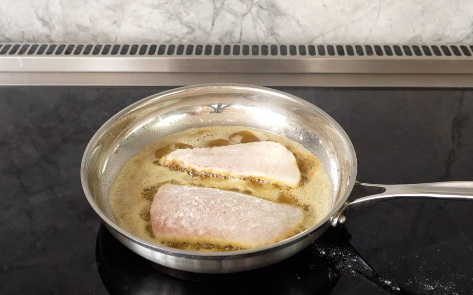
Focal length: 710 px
depth of the pan rim at [216, 254]
Measure in centimetres. Roughly is fine. roughly 61 centimetres
what depth is the flour-dusted fish fillet at [220, 216] at
Measure in centimetres. Roughly is fine. roughly 68 centimetres
What length does the pan rim at [216, 254] have? Measure in centimetres. Roughly is fine. roughly 25 centimetres
So how long's the flour-dusted fish fillet at [220, 216]? Measure in centimetres. Roughly is fine. roughly 15 centimetres
